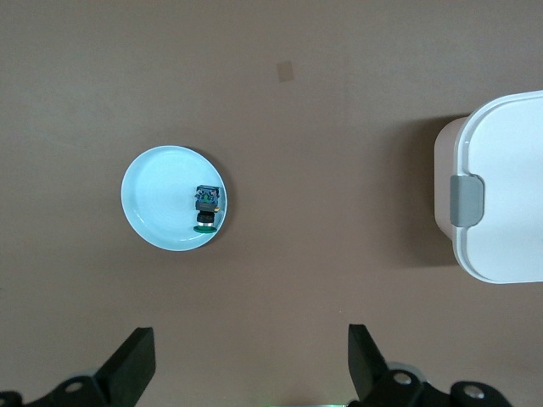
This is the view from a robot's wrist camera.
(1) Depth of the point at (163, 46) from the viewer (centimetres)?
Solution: 52.6 centimetres
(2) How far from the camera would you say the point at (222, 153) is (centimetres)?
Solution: 55.9 centimetres
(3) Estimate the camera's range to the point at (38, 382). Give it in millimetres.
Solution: 696 millimetres
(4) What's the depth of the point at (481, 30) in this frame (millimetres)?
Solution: 491 millimetres
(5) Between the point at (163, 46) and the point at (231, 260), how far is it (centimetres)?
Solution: 37.9 centimetres
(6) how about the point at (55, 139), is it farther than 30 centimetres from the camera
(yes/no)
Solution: Yes
